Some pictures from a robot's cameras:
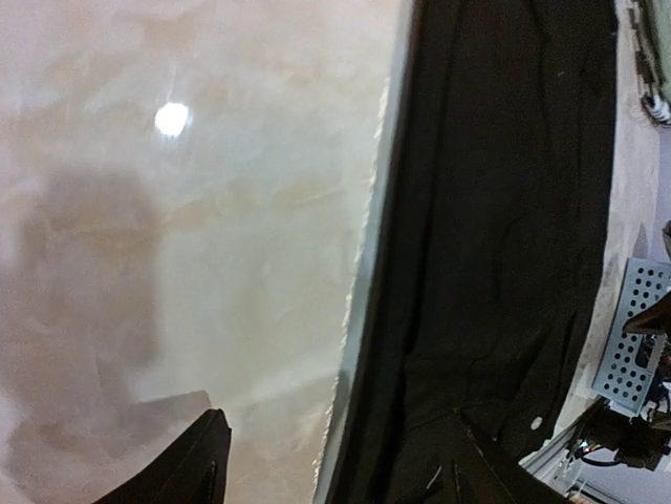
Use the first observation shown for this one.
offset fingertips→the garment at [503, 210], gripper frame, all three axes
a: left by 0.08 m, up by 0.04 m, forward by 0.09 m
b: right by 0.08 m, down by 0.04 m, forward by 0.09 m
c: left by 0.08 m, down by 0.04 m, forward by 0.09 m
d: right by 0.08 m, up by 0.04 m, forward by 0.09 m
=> d
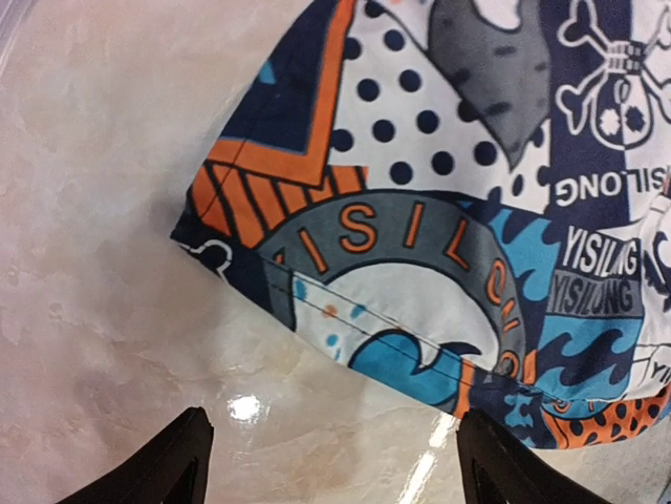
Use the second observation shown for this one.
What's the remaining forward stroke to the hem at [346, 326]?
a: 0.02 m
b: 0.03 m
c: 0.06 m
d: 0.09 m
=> c
